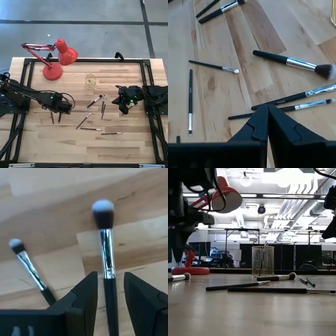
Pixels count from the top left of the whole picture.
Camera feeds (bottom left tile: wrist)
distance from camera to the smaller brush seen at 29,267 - 14.7 centimeters.
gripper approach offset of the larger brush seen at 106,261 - 3.4 centimeters.
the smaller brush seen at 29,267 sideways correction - 7.9 centimeters to the left.
